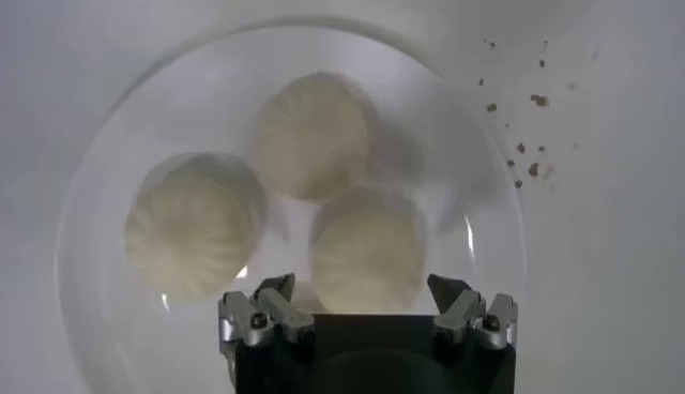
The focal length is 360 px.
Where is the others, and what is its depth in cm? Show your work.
Pixel: (196, 223)
Edge pixels: (159, 290), (219, 178)
Apparent size = sqrt((219 - 159)**2 + (290 - 178)**2) = 127 px
True size ~ 8.2 cm
Distance = focal length * true size / apparent size = 360 * 8.2 / 127 = 23.2 cm
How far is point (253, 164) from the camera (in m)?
0.254
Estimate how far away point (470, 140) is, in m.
0.258
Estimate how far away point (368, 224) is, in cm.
24.7
